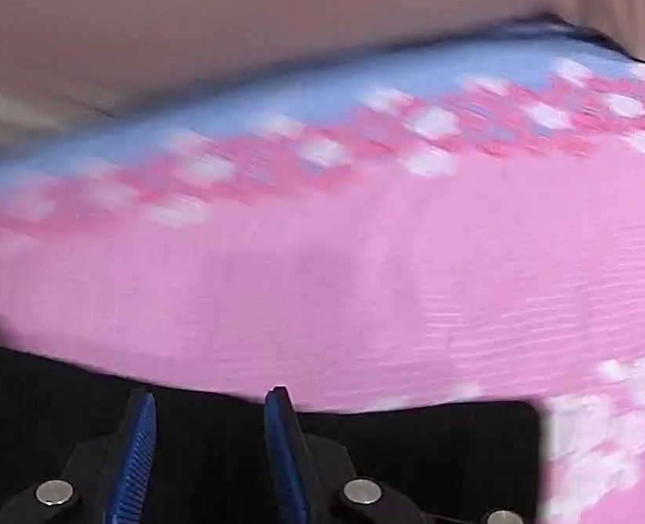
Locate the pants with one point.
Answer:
(433, 449)

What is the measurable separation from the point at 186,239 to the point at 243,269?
0.064 meters

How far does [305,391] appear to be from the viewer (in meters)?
0.227

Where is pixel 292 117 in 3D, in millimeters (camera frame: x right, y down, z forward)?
(-24, -133, 430)

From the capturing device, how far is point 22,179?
0.489 m

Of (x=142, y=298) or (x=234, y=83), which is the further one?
(x=234, y=83)

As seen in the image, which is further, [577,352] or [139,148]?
[139,148]

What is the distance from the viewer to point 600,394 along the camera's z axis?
19.2cm

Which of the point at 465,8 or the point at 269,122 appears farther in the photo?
the point at 269,122

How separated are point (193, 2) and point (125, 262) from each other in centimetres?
21.6

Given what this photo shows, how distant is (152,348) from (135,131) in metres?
0.318

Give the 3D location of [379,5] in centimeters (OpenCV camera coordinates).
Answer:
(5.7, -20.9, 35.5)

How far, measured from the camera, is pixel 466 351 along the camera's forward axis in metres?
0.227

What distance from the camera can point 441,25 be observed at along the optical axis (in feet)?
1.257

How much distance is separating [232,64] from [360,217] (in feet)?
0.684

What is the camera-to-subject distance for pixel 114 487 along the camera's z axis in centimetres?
7.4

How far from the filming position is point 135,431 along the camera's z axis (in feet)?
0.310

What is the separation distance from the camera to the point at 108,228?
372 millimetres
